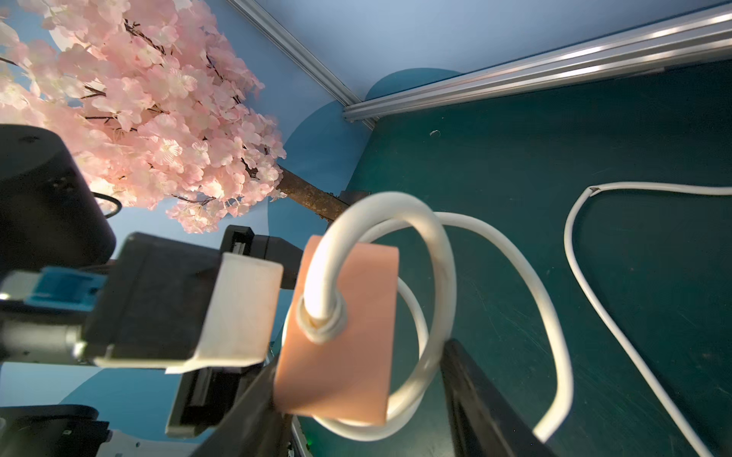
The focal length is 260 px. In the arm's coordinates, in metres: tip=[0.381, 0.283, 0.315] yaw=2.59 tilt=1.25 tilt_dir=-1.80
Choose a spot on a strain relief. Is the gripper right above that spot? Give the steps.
Strain relief: pixel (321, 320)
Where the gripper would land: (367, 363)
Error right in the image: about 0.014 m, after correcting for the viewing angle (in raw pixels, the point is left of the landing spot)
Error up in the image: about 0.004 m
Image right, in the arm's axes = (cos(yaw), sin(yaw)) = (cos(2.59), sin(2.59)) = (-0.852, 0.524)
Image up, in the arm's axes = (-sin(yaw), cos(yaw)) = (-0.524, -0.852)
Move = error right * image right + error up * image up = 0.014 * (-0.852, 0.524) + 0.004 * (-0.524, -0.852) = (-0.014, 0.004) m
Goal = tip + move = (0.381, 0.283) + (-0.014, 0.004) = (0.367, 0.287) m
Distance to move = sqrt((-0.014)^2 + 0.004^2) = 0.015 m
Lined up (within 0.02 m)? 0.015 < 0.02, so yes
